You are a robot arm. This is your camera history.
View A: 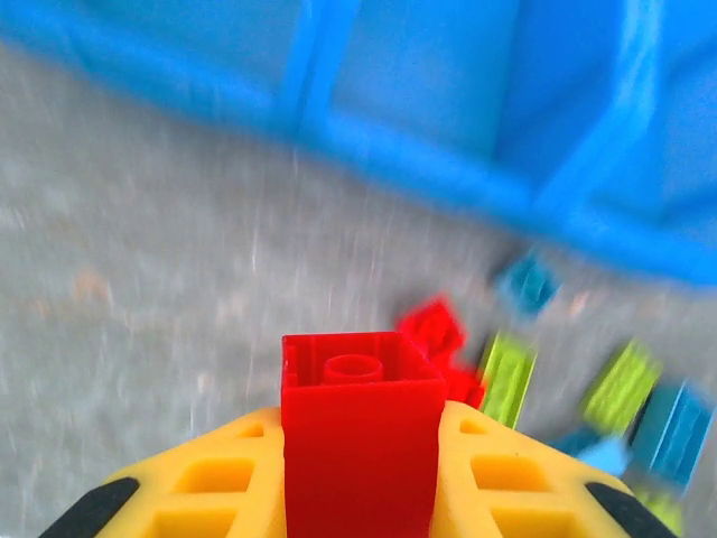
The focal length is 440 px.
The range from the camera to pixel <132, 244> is twenty-five centimetres.
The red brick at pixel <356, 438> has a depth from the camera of eight centimetres.
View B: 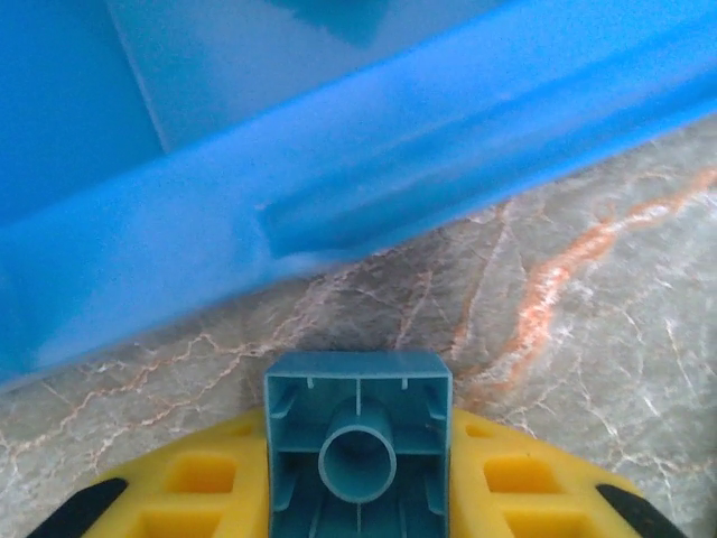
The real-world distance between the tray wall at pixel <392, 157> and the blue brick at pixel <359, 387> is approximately five centimetres.
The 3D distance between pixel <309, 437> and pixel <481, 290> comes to five centimetres.
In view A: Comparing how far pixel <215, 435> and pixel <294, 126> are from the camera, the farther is pixel <294, 126>.
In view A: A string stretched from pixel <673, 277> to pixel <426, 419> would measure thirty-one centimetres.
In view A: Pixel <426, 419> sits eight centimetres from the camera.
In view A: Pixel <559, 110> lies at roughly twenty-six centimetres from the camera.
